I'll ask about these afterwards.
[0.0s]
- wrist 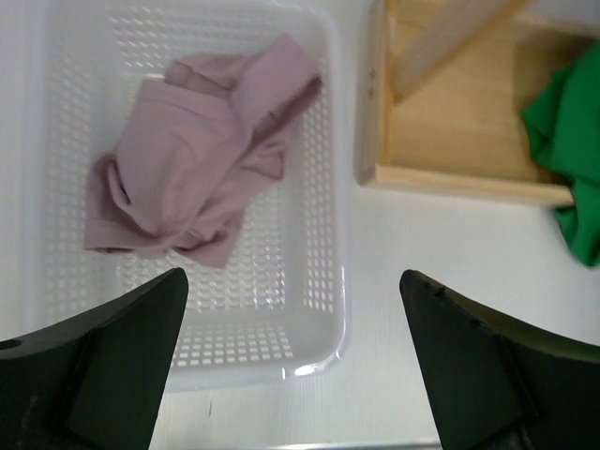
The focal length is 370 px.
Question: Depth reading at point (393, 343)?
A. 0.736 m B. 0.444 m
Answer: B.

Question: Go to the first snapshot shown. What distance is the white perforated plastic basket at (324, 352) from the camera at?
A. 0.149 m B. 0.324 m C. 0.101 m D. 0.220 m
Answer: B.

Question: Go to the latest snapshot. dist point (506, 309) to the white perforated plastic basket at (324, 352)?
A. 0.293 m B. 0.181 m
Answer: A.

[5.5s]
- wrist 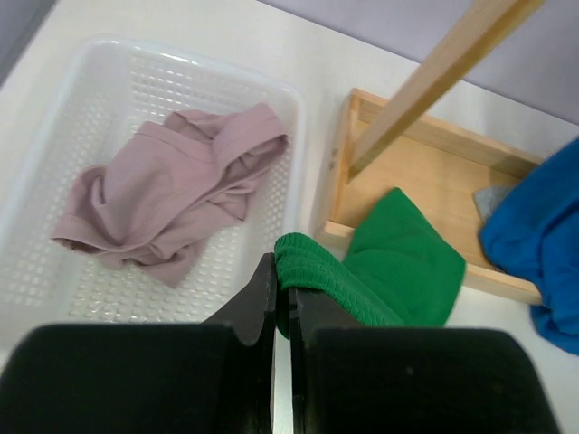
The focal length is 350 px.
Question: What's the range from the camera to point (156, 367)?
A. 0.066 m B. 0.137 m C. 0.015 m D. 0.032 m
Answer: D.

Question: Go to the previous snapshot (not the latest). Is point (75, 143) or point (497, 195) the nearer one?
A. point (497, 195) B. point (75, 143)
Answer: B.

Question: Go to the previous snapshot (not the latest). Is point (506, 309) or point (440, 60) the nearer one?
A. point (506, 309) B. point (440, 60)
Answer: B.

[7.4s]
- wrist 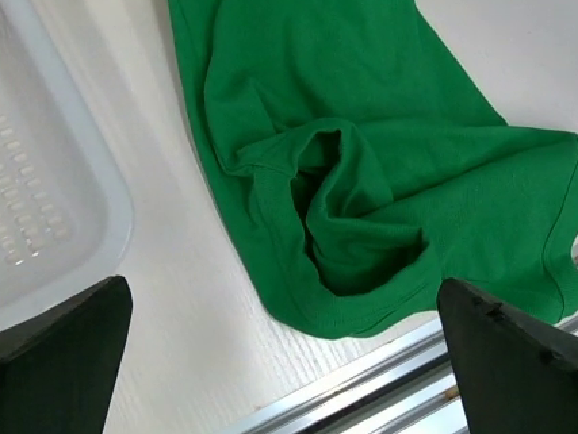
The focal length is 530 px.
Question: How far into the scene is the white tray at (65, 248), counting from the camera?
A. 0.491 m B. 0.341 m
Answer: B.

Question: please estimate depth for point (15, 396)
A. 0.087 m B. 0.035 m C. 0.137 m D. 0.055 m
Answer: A.

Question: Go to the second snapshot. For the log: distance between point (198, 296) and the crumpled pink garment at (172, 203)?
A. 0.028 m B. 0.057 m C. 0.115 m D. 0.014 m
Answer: C.

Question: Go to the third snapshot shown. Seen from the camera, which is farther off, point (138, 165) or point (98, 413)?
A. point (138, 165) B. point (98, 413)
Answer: A.

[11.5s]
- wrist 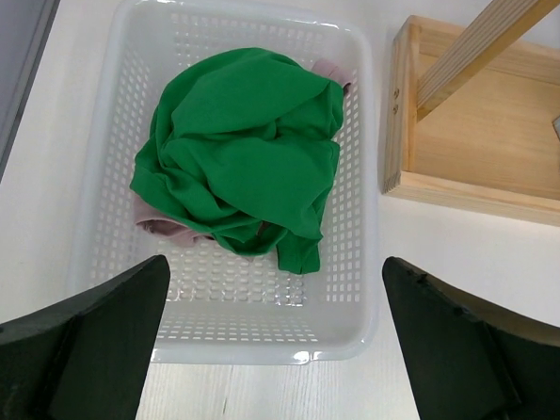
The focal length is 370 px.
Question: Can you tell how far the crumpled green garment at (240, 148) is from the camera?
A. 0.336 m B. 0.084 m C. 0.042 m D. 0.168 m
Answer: A.

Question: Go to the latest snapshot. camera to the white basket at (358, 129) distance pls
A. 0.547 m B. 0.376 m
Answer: B.

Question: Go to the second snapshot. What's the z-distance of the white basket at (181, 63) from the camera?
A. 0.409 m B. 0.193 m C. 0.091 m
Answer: A.

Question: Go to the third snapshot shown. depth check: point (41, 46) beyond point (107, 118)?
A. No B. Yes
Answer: A.

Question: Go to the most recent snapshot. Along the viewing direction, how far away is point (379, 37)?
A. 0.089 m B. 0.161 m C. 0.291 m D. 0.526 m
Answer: D.

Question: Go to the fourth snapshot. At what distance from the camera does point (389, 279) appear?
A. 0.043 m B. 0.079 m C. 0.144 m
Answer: C.

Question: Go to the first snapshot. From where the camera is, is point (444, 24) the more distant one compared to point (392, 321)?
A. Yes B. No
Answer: B.

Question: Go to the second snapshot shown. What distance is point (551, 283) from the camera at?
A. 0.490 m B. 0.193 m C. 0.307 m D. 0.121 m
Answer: A.

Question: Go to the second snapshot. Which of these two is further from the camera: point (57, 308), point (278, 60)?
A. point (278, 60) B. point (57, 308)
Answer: A.

